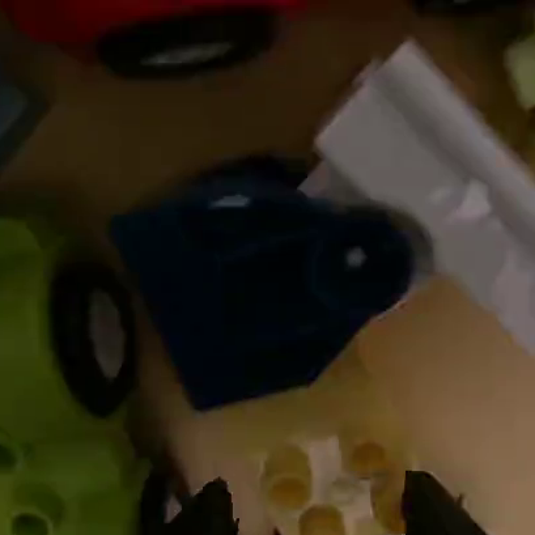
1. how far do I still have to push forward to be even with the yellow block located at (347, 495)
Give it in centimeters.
I'd say 0.6 centimeters.
